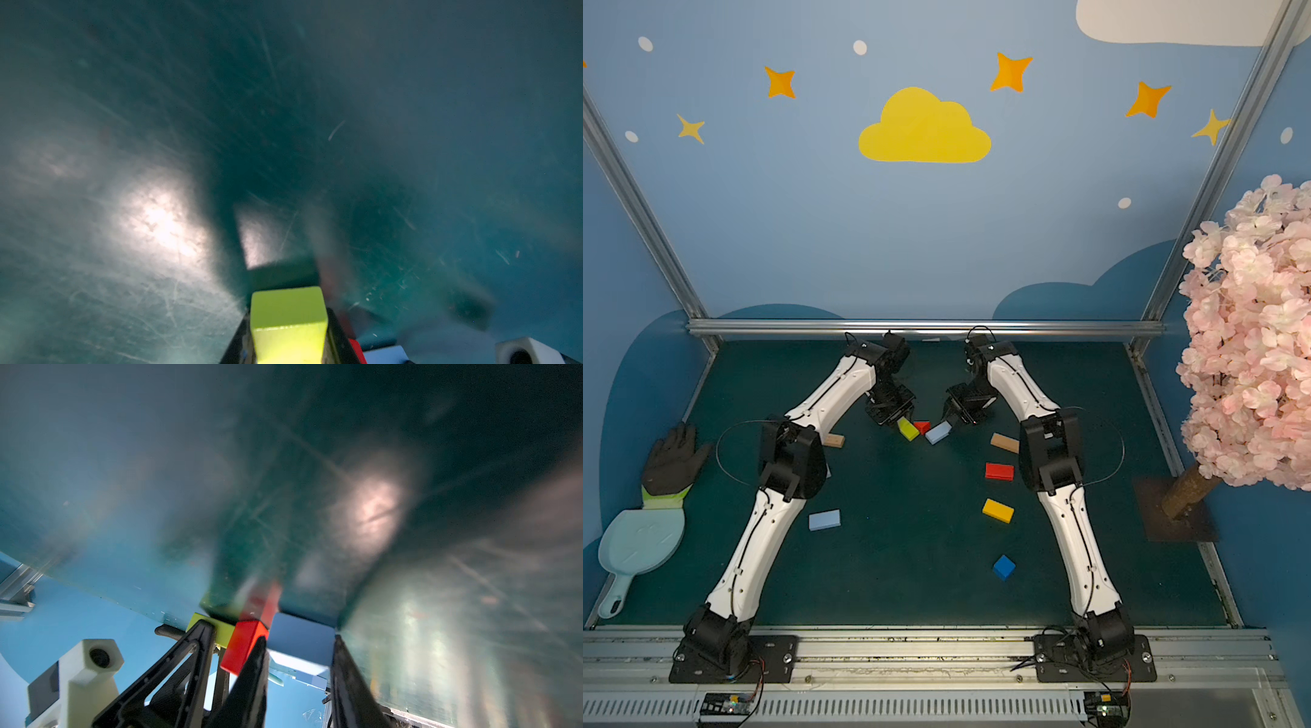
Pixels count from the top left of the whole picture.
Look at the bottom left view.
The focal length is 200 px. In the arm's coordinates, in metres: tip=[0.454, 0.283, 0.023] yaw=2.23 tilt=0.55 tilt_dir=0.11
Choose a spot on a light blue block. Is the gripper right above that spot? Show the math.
Light blue block: pixel (301, 640)
Spot straight below the gripper: (300, 659)
Gap right in the image ≈ -0.001 m
Gap up in the image ≈ 0.016 m
Image right, in the arm's axes = (cos(yaw), sin(yaw)) = (cos(2.23), sin(2.23)) = (-0.612, 0.790)
Image up, in the arm's axes = (-sin(yaw), cos(yaw)) = (-0.790, -0.612)
Move = gap right * image right + gap up * image up = -0.001 * (-0.612, 0.790) + 0.016 * (-0.790, -0.612) = (-0.012, -0.011) m
Target = tip + move = (0.454, 0.283) + (-0.012, -0.011) = (0.442, 0.272) m
Length of the move = sqrt((-0.012)^2 + (-0.011)^2) = 0.016 m
Lined up (within 0.02 m)? 0.016 < 0.02, so yes
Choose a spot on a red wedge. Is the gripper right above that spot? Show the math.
Red wedge: pixel (244, 645)
Spot straight below the gripper: (300, 659)
Gap right in the image ≈ -0.036 m
Gap up in the image ≈ -0.035 m (measured parallel to the ground, though from here the point appears above the landing spot)
Image right, in the arm's axes = (cos(yaw), sin(yaw)) = (cos(2.23), sin(2.23)) = (-0.612, 0.790)
Image up, in the arm's axes = (-sin(yaw), cos(yaw)) = (-0.790, -0.612)
Move = gap right * image right + gap up * image up = -0.036 * (-0.612, 0.790) + (-0.035) * (-0.790, -0.612) = (0.050, -0.007) m
Target = tip + move = (0.454, 0.283) + (0.050, -0.007) = (0.504, 0.276) m
Length of the move = sqrt(0.050^2 + (-0.007)^2) = 0.050 m
Lined up (within 0.02 m)? 0.050 >= 0.02, so no
